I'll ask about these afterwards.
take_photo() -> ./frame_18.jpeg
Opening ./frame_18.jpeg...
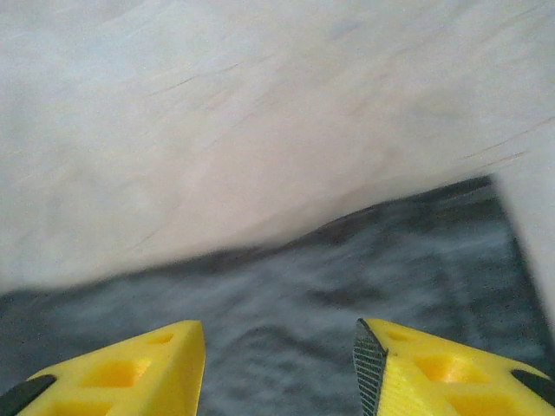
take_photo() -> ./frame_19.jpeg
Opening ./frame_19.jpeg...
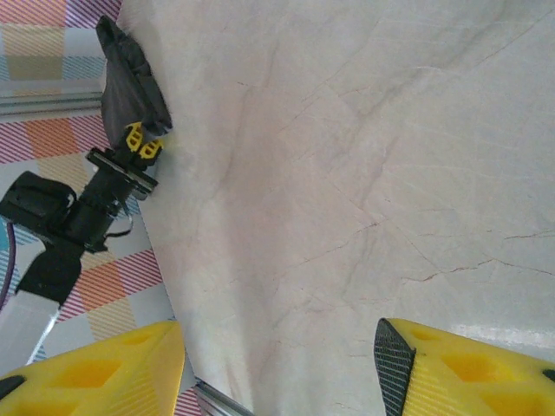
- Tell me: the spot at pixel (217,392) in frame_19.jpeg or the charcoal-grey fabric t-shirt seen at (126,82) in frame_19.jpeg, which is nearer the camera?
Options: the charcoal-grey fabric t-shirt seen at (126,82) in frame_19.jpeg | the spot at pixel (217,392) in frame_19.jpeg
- the charcoal-grey fabric t-shirt seen at (126,82) in frame_19.jpeg
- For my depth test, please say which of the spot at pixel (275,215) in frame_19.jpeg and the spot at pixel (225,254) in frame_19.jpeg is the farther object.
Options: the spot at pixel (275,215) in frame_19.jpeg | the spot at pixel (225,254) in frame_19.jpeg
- the spot at pixel (225,254) in frame_19.jpeg
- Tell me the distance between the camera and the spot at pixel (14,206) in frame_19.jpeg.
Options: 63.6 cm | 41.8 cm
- 41.8 cm
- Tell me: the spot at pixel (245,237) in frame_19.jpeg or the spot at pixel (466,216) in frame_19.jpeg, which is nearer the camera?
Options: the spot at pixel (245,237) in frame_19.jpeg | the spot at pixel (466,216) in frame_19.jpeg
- the spot at pixel (466,216) in frame_19.jpeg
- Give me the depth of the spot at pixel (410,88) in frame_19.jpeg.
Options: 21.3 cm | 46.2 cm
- 21.3 cm
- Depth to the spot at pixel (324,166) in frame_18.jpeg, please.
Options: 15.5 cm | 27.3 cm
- 15.5 cm
